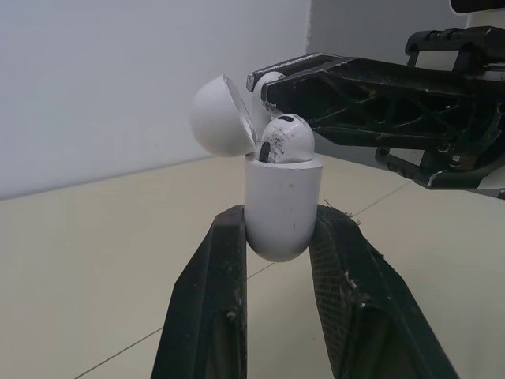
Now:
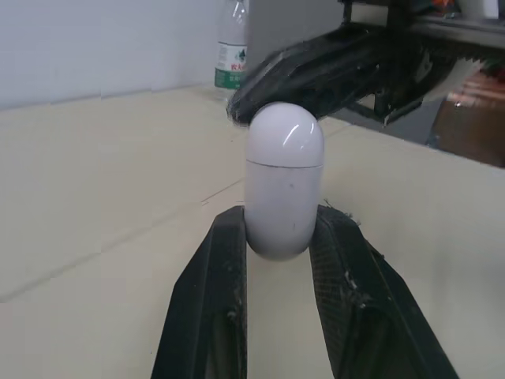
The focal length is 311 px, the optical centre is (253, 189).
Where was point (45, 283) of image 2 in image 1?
[144, 339]
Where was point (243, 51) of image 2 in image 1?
hidden
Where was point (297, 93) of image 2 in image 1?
moved
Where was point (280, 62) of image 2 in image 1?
moved
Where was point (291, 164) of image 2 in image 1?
moved
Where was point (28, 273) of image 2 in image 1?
[131, 329]
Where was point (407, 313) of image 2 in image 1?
on the gripper
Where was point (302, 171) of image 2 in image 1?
moved
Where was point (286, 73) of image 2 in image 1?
moved
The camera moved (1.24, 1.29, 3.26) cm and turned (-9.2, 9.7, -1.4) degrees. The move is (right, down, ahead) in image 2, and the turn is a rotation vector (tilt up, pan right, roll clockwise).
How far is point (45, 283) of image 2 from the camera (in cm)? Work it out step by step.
Same point in image 1: (144, 339)
Lens distortion: small
With the camera's turn undone = (144, 339) rotated by (9.2, -9.7, 1.4) degrees = (87, 287)
Shift in x = 87 - 45 = 42 px
Pixels from centre = 87 - 253 = -166 px
Depth = (focal length * move right - pixels from centre * move ahead) / shift = (311 * 1.24 - (-166) * 3.26) / 42 = (385.64 - (-541.16)) / 42 = 926.8 / 42 = 22.1 cm
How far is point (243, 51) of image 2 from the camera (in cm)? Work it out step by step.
Same point in image 1: hidden, so can't triangulate
Depth ~ 68.1 cm
